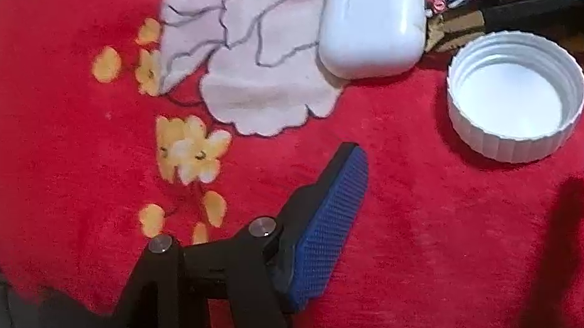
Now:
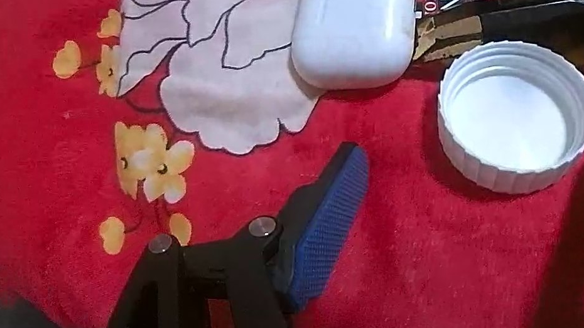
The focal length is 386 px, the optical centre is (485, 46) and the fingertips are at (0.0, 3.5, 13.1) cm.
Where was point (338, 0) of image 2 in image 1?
[358, 2]
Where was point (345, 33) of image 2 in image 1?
[365, 30]
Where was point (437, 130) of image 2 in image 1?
[447, 110]
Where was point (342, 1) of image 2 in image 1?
[361, 3]
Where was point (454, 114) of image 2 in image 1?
[462, 95]
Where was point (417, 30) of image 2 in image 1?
[428, 25]
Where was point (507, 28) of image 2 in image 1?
[507, 21]
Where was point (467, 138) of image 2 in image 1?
[473, 115]
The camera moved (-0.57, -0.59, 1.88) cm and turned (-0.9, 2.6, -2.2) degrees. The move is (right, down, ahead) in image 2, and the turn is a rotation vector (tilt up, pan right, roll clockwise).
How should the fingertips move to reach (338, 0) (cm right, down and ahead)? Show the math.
Match in image 1: (358, 2)
Lens distortion: small
With the camera's turn undone = (358, 2) rotated by (0.9, -2.6, 2.2) degrees = (340, -10)
Disparity in y = -10 − 0 = -10 px
Pixels from centre = -10 − 46 = -56 px
Depth = (focal length × move down − pixels from centre × move ahead) / disparity = (386 × (-0.59) − (-56) × 1.88) / (-10) = (-227.74 − (-105.28)) / (-10) = -122.46 / (-10) = 12.2 cm
Right of the camera ≈ -5.0 cm
Down from the camera ≈ -1.5 cm
From the fingertips = (right, down, depth) − fingertips = (-5.0, -1.5, 12.2) − (0.0, 3.5, 13.1) = (-5.0, -5.0, -0.9) cm
Would the fingertips close on that exact spot? no
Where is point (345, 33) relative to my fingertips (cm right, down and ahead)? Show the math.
Match in image 1: (365, 30)
Lens distortion: small
With the camera's turn undone = (365, 30) rotated by (0.9, -2.6, 2.2) degrees = (346, 19)
Disparity in y = 19 − 33 = -14 px
Pixels from centre = 19 − 46 = -27 px
Depth = (focal length × move down − pixels from centre × move ahead) / disparity = (386 × (-0.59) − (-27) × 1.88) / (-14) = (-227.74 − (-50.76)) / (-14) = -176.98 / (-14) = 12.6 cm
Right of the camera ≈ -4.8 cm
Down from the camera ≈ -0.4 cm
From the fingertips = (right, down, depth) − fingertips = (-4.8, -0.4, 12.6) − (0.0, 3.5, 13.1) = (-4.8, -3.9, -0.5) cm
Would the fingertips close on that exact spot? no
